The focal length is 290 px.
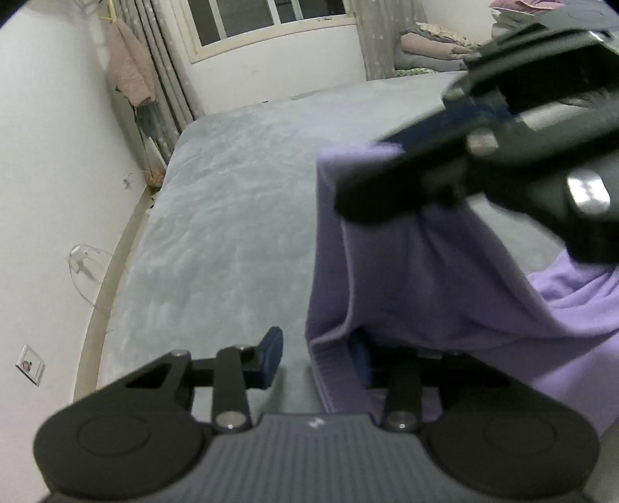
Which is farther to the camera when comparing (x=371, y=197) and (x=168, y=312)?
(x=168, y=312)

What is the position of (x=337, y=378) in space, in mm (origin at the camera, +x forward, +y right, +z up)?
(139, 11, -57)

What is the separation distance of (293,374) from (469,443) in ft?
0.460

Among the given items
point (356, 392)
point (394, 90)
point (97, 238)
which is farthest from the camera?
point (97, 238)

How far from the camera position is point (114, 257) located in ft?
3.779

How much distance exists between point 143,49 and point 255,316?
2.072 metres

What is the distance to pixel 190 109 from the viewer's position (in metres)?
1.760

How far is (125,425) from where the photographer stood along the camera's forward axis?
0.048m

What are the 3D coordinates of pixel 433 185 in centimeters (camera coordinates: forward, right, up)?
(6.0, 2.7, 1.9)

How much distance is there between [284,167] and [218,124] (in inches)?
26.32

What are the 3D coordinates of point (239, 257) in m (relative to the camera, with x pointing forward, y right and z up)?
(0.279, -0.077, 0.009)

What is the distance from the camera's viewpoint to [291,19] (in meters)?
1.682

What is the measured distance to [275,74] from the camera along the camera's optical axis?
1857mm

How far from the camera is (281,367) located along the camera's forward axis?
17.9 centimetres

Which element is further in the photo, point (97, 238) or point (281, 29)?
point (281, 29)

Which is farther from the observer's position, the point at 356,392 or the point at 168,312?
the point at 168,312

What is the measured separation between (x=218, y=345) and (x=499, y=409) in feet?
0.620

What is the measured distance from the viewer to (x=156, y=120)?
1.630 m

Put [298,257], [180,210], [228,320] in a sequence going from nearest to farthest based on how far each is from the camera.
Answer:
[228,320], [298,257], [180,210]

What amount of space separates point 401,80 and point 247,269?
1209mm

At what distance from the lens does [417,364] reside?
8.5 cm

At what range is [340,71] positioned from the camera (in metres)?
1.970

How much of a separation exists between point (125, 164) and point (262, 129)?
56.65 inches
